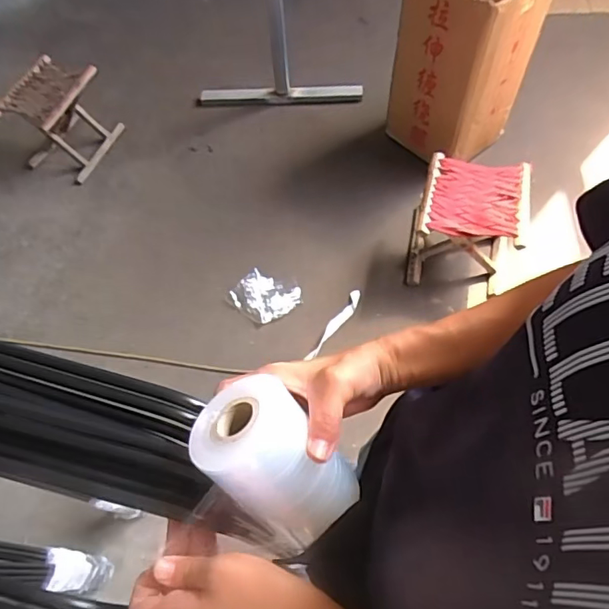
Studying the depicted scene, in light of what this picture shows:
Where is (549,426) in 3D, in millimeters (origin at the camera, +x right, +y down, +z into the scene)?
(97, 49, 207)

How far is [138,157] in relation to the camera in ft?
6.146

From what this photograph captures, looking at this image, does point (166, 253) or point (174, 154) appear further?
point (174, 154)

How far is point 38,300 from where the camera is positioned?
1553mm

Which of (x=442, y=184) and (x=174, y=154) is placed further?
(x=174, y=154)

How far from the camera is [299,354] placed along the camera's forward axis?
4.758 ft

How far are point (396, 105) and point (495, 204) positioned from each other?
503mm

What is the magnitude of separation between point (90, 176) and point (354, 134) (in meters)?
0.975

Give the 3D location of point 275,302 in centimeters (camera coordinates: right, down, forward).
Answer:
(-8.8, -0.3, 151.7)

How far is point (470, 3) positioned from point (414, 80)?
28.9 centimetres

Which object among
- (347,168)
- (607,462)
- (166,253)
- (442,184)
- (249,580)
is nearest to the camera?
(607,462)

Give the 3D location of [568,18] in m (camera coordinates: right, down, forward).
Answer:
(0.981, -1.061, 2.033)

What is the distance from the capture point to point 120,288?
5.171ft

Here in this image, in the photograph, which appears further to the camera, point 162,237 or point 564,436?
point 162,237

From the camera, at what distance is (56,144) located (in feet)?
6.058

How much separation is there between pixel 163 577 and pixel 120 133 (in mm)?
1913

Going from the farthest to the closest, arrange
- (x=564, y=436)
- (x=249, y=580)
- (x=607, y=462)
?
(x=249, y=580), (x=564, y=436), (x=607, y=462)

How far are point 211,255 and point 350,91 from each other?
90.0 cm

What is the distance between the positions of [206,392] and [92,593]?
537 millimetres

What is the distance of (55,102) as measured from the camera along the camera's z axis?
1.700 metres

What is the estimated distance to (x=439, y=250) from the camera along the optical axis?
1.548m

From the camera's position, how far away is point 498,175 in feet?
4.685

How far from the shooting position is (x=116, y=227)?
66.55 inches
